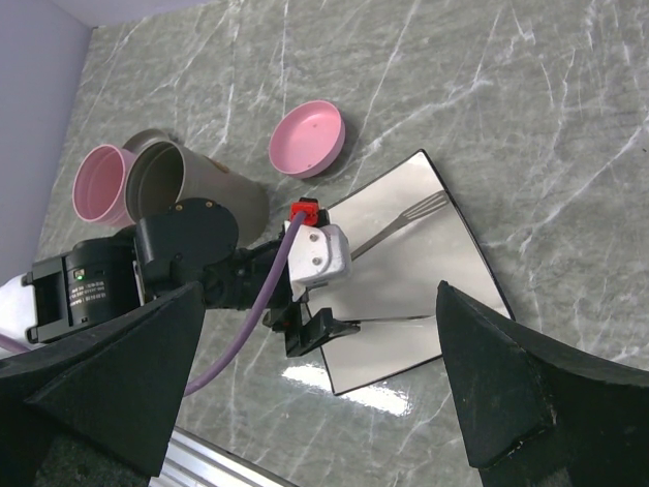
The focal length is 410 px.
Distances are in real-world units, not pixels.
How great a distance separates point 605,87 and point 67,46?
102.2cm

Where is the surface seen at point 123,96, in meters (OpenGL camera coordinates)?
(-0.398, 0.291, -0.805)

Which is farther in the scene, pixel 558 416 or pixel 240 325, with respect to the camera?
pixel 240 325

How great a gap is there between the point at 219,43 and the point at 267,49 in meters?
0.111

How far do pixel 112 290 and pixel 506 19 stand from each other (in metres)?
0.501

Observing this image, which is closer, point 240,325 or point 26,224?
point 240,325

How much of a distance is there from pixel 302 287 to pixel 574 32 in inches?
15.75

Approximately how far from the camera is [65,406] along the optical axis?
0.075 m

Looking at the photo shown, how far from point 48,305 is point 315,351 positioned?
0.295 m

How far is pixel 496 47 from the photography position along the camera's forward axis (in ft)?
1.521

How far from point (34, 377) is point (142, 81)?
845mm

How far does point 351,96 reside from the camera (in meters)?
0.547

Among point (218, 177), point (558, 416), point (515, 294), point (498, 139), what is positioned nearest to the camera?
point (558, 416)

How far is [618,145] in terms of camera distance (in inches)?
15.34

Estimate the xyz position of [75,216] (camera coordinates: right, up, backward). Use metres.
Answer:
(-0.496, 0.054, -0.813)

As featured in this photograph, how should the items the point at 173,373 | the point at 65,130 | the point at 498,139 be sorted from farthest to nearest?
the point at 65,130, the point at 498,139, the point at 173,373

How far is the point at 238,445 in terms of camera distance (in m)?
0.541

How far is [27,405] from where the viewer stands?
6.6cm

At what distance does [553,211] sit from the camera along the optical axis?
1.338ft

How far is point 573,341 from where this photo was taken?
0.381 metres

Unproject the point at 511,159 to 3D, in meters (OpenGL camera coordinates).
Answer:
(0.203, 0.091, -0.436)

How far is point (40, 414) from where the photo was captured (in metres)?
0.069

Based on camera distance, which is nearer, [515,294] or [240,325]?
[515,294]
